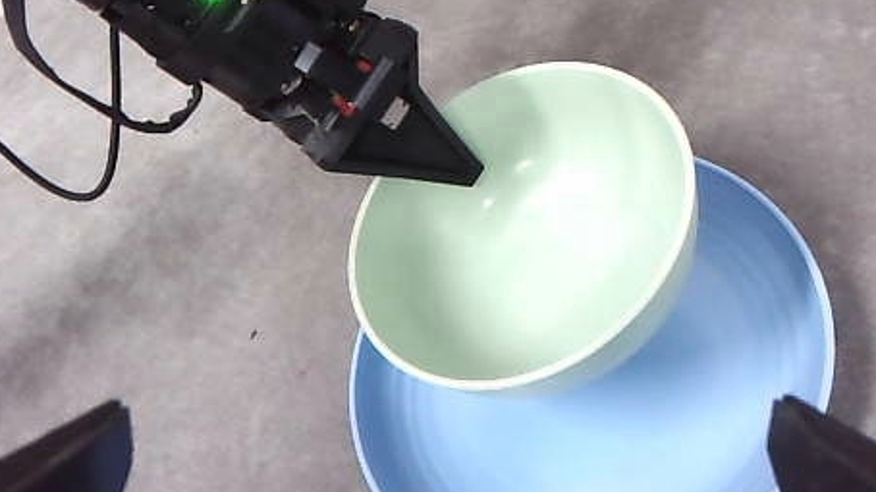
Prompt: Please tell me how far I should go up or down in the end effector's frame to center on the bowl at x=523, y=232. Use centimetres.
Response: Down 6.9 centimetres

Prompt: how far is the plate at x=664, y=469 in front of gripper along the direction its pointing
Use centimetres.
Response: 16.8 centimetres

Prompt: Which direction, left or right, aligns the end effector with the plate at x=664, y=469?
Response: Right

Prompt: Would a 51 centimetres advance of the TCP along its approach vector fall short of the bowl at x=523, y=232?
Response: Nope

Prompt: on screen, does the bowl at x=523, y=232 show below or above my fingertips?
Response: Above

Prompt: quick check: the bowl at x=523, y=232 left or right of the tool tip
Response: Right

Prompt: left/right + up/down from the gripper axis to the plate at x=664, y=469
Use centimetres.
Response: Right 8.1 centimetres and down 13.6 centimetres

